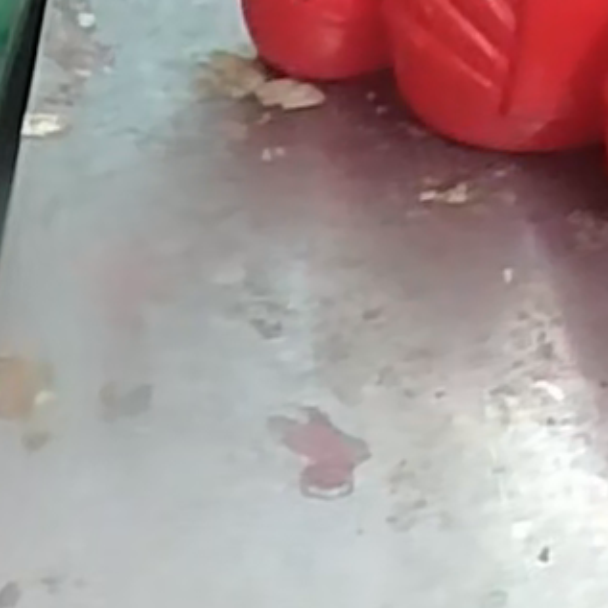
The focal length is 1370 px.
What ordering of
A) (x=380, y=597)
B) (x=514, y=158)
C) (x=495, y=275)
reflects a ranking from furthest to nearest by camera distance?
(x=514, y=158) → (x=495, y=275) → (x=380, y=597)

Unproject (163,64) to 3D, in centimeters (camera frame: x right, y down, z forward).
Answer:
(-6.7, -11.4, 64.5)

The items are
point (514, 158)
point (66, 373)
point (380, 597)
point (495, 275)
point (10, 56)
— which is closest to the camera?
point (380, 597)

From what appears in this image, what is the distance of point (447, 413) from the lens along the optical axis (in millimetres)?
491

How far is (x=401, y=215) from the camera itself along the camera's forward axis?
574 mm

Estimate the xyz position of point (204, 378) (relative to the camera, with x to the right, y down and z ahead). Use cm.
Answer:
(-3.6, 2.7, 49.7)

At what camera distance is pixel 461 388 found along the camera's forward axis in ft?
1.644

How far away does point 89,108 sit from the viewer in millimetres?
622

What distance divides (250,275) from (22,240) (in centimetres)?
9.7

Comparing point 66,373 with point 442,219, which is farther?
point 442,219

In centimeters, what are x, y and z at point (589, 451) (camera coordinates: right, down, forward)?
(9.6, 4.9, 48.0)

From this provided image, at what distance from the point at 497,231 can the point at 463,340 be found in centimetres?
7.5

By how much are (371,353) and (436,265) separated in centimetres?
5.9

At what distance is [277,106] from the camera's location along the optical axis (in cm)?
63.0

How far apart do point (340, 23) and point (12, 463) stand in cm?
27.0

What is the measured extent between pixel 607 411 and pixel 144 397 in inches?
6.39

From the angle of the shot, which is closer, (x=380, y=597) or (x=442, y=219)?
(x=380, y=597)

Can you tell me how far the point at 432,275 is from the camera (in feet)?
1.788

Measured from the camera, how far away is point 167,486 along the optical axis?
45.9cm

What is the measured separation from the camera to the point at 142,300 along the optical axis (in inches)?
20.62

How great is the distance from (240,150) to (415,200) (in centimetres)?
8.2

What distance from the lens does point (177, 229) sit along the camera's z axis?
0.556 metres

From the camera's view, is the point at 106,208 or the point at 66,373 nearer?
the point at 66,373
